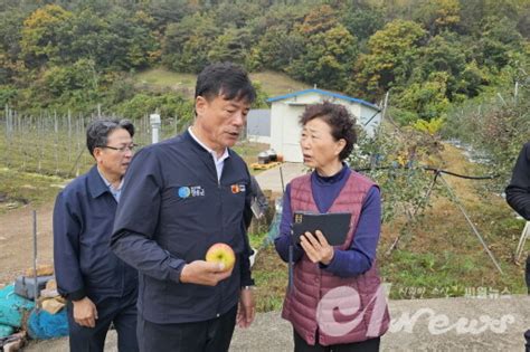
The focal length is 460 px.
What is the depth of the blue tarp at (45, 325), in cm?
320.5
